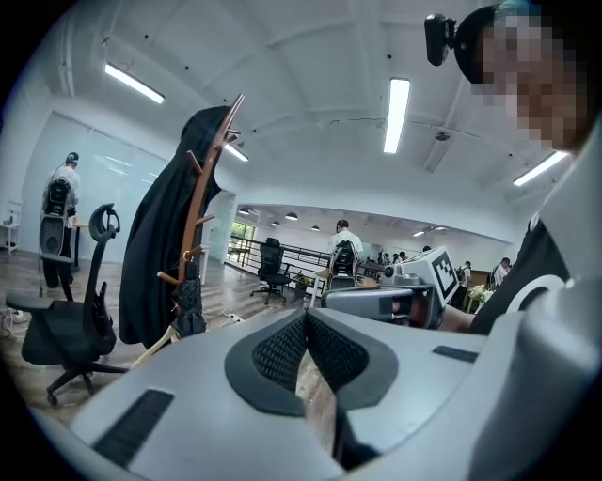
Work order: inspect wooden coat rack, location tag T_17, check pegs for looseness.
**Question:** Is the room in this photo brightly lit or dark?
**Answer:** It is brightly lit, with long white lights on the ceiling.

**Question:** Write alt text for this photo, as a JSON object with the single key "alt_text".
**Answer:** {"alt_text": "Fisheye view past a grey gripper into an open office with a wooden coat rack, black office chairs and several people wearing backpacks."}

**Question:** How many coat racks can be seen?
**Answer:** There is one coat rack.

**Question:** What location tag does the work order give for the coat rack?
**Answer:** T_17

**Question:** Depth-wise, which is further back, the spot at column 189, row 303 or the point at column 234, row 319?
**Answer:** the point at column 234, row 319

